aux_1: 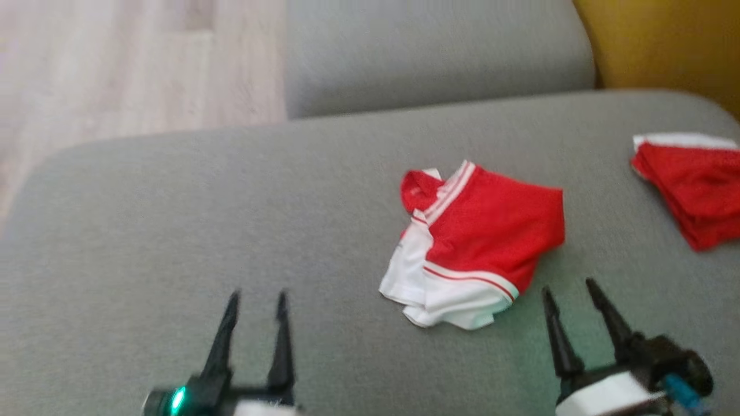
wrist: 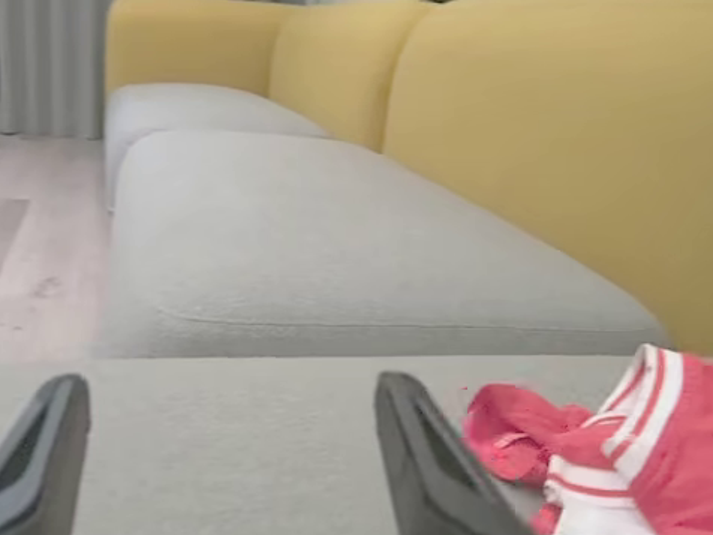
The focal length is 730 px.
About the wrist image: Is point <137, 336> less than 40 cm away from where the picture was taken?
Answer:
No
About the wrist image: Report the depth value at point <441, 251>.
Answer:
Looks like 86.4 cm.
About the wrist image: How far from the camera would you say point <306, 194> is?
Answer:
Roughly 104.8 cm.
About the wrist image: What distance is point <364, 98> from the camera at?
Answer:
187.5 cm from the camera.
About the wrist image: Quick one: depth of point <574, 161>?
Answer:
About 108.5 cm from the camera.
